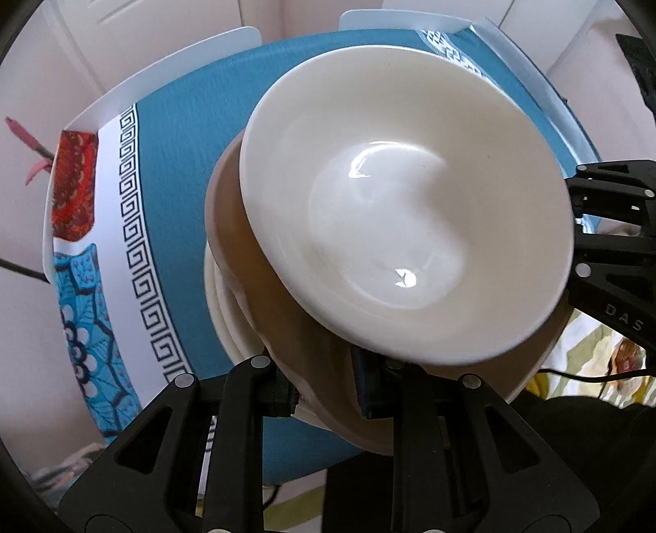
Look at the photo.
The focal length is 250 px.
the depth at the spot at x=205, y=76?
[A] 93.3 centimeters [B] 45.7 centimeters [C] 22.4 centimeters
[C]
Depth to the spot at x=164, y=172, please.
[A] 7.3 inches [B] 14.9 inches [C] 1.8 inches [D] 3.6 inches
[A]
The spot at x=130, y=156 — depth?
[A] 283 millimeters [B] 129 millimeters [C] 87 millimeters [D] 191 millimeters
[D]
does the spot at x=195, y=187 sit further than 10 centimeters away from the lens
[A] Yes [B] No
[A]
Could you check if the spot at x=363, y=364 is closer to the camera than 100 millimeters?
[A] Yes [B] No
[A]
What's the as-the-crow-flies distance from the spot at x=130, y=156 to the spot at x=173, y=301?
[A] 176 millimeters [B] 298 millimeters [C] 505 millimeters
[A]
